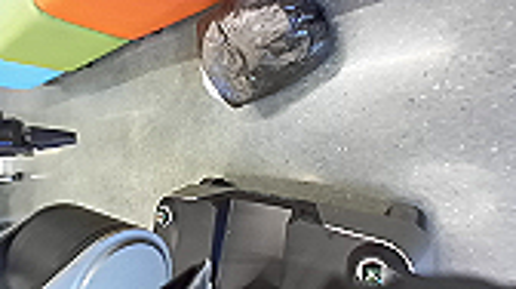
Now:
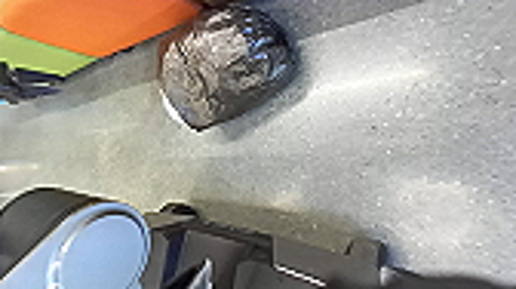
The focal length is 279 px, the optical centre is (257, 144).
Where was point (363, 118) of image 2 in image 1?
[401, 91]
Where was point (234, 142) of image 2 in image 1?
[269, 118]
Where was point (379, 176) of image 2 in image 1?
[416, 147]
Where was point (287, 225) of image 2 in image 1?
[323, 195]
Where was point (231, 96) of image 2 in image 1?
[272, 72]
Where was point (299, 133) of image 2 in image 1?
[335, 108]
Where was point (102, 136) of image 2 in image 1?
[133, 118]
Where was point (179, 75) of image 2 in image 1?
[219, 53]
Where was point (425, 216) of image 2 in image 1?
[461, 183]
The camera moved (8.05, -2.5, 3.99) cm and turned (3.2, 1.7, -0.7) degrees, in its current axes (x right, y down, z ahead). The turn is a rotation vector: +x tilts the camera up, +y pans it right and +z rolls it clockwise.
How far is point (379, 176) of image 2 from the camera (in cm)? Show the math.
Match in image 1: (416, 147)
Lens distortion: small
Without the rotation = (416, 147) rotated by (-3.2, -1.7, 0.7) degrees = (405, 164)
Disparity in x = 405 - 379 = 26 px
Pixels from centre = 405 - 257 = 148 px
Depth = (focal length * move right - pixels from centre * move ahead) / disparity = (279 * 8.05 - 148 * 3.99) / 26 = (2245.95 - 590.52) / 26 = 1655.43 / 26 = 63.7 cm
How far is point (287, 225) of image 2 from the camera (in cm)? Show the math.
Match in image 1: (323, 195)
Lens distortion: small
Without the rotation = (323, 195) rotated by (-3.2, -1.7, 0.7) degrees = (314, 212)
Disparity in x = 314 - 287 = 27 px
Pixels from centre = 314 - 257 = 57 px
Depth = (focal length * move right - pixels from centre * move ahead) / disparity = (279 * 8.05 - 57 * 3.99) / 27 = (2245.95 - 227.43) / 27 = 2018.52 / 27 = 74.8 cm
